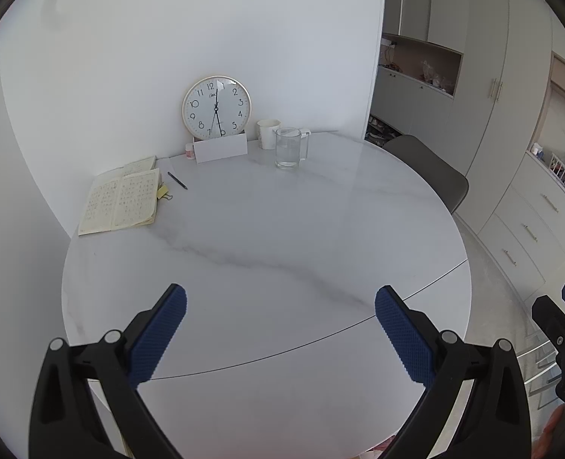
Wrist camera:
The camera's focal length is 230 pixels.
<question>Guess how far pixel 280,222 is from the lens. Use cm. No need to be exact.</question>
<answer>Estimated at 59 cm.</answer>
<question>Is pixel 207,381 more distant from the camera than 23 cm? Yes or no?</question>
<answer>yes</answer>
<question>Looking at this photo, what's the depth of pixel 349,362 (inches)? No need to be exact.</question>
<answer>14 in or so.</answer>
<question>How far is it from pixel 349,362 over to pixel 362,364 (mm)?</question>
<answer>24 mm or so.</answer>
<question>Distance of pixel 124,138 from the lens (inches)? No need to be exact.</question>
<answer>27 in.</answer>
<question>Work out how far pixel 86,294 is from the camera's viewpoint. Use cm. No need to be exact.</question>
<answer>Estimated at 41 cm.</answer>
